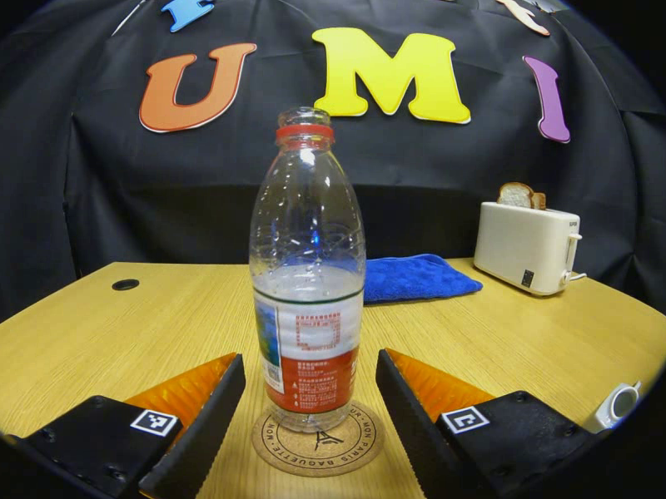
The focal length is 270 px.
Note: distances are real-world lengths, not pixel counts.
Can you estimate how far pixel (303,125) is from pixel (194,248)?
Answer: 488 mm
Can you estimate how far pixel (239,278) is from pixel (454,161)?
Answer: 496 mm
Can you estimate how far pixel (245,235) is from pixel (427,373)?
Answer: 462 mm
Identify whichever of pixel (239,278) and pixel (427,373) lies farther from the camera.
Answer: pixel (239,278)
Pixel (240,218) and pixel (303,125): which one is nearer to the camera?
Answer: pixel (303,125)
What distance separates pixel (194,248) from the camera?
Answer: 509 mm
